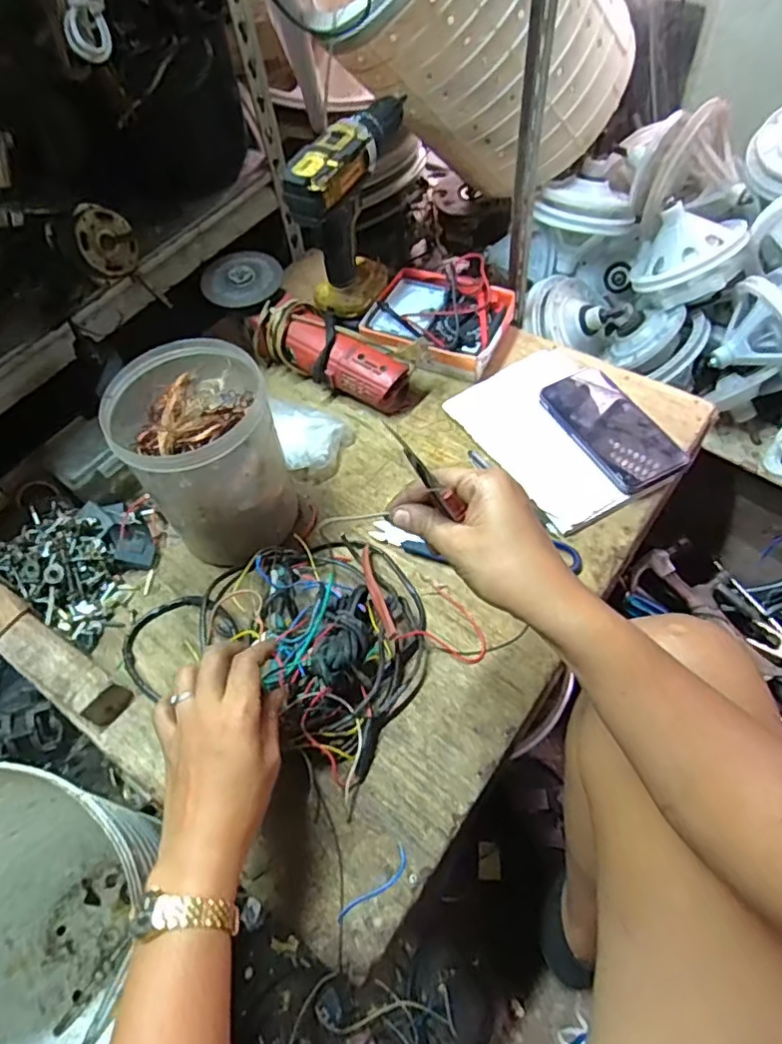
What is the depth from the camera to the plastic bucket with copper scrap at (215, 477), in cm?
57.2
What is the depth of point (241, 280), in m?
0.729
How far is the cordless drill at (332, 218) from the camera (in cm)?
71.4
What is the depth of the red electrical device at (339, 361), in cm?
71.9
